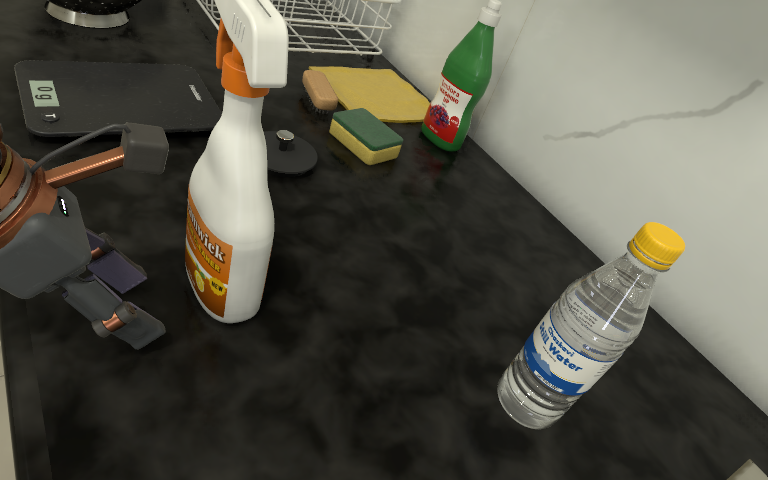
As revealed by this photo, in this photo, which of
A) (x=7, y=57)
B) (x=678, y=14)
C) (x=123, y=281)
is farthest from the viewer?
(x=7, y=57)

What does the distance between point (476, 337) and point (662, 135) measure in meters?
0.341

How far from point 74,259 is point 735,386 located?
68.0 centimetres

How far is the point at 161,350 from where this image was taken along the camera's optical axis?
0.425m

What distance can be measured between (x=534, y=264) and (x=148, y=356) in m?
0.462

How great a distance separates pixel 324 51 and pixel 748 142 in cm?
66.9

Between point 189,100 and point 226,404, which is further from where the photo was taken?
point 189,100

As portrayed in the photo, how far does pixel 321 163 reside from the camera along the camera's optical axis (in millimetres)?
697

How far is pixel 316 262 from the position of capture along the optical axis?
1.814ft

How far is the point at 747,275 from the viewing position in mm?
569

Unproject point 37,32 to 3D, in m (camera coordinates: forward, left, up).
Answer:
(0.741, 0.500, 0.300)

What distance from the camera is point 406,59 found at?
0.994 metres

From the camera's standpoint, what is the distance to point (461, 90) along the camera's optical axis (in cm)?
75.9

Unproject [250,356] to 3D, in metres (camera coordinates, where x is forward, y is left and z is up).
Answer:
(0.444, 0.116, -0.101)

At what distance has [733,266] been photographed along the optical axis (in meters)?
0.579

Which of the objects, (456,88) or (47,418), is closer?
(47,418)

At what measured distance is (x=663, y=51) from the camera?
23.78 inches

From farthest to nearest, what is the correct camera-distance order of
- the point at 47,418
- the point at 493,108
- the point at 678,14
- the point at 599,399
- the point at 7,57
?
1. the point at 493,108
2. the point at 7,57
3. the point at 678,14
4. the point at 599,399
5. the point at 47,418

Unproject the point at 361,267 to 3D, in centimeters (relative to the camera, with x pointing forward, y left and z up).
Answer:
(56.7, 2.5, -3.0)

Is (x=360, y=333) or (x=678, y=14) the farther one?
(x=678, y=14)

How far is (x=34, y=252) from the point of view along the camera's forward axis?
11.94 inches

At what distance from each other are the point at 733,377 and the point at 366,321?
440 millimetres

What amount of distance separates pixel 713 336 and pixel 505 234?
0.889 ft
